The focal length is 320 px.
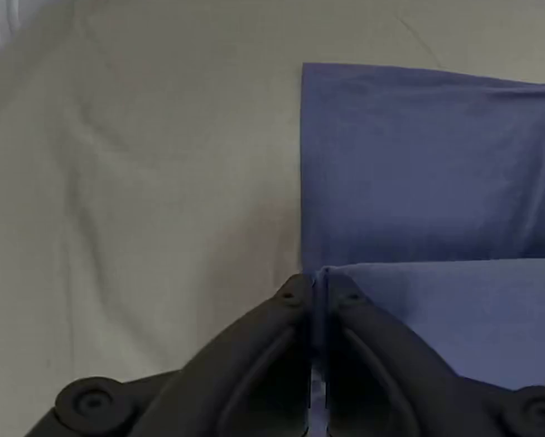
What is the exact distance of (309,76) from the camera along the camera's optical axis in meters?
0.313

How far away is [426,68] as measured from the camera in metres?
0.318

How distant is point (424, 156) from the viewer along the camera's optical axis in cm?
25.4

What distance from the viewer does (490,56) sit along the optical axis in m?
0.330

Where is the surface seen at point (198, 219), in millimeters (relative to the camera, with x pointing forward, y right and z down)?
(242, -57, 2)

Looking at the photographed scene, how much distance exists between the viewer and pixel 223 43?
0.364 metres

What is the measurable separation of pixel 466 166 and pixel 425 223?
0.076m

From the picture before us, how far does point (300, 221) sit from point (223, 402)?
0.595ft

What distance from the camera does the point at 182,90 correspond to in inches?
12.57

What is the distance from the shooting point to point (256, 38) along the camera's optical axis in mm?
366

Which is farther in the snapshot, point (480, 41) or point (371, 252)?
point (480, 41)

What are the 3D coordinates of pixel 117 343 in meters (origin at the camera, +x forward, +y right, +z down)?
(0.200, -0.108, 0.091)

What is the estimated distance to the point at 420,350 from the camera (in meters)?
0.071

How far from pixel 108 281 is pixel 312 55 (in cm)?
31.9

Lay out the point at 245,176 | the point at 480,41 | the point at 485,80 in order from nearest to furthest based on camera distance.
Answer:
the point at 245,176 → the point at 485,80 → the point at 480,41

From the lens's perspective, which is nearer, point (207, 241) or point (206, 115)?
point (207, 241)

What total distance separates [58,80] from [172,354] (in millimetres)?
388

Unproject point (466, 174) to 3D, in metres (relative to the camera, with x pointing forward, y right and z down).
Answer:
(0.240, 0.169, -0.033)

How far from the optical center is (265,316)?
93 mm

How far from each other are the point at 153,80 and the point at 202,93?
75 mm

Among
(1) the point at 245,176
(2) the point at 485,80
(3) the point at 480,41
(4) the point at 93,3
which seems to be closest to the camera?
(1) the point at 245,176

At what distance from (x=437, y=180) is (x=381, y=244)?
0.262 ft

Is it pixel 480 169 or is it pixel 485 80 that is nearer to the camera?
pixel 480 169
